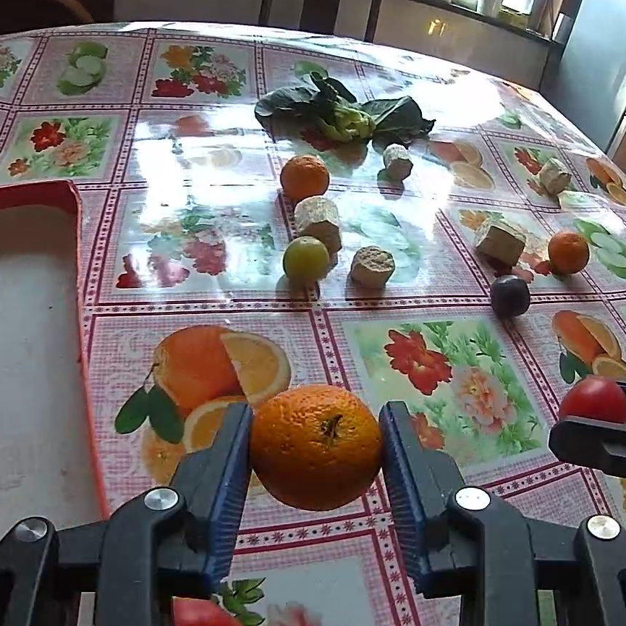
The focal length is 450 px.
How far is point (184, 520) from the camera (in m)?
0.07
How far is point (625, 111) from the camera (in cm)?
114.7
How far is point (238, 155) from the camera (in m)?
0.35
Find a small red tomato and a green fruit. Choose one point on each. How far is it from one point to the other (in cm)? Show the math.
Small red tomato: at (596, 398), depth ~ 14.1 cm
Green fruit: at (307, 257), depth ~ 24.4 cm
Difference in the image plane ~ 12.6 cm
Depth difference = 24.4 - 14.1 = 10.3 cm
Straight-line distance = sqrt(difference in the image plane**2 + depth difference**2) = sqrt(12.6**2 + 10.3**2) = 16.3 cm
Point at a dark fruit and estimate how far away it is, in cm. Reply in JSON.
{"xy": [508, 290], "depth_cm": 26.1}
